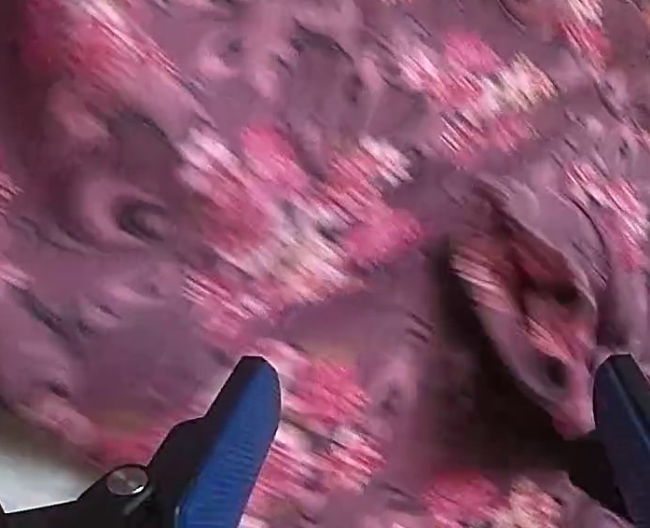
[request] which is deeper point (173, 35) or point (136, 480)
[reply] point (173, 35)
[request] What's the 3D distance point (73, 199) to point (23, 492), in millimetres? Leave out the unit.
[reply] 76
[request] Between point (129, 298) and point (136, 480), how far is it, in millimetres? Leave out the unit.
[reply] 55
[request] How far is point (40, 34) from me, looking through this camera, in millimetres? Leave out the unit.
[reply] 126
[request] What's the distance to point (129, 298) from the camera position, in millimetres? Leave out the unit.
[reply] 128
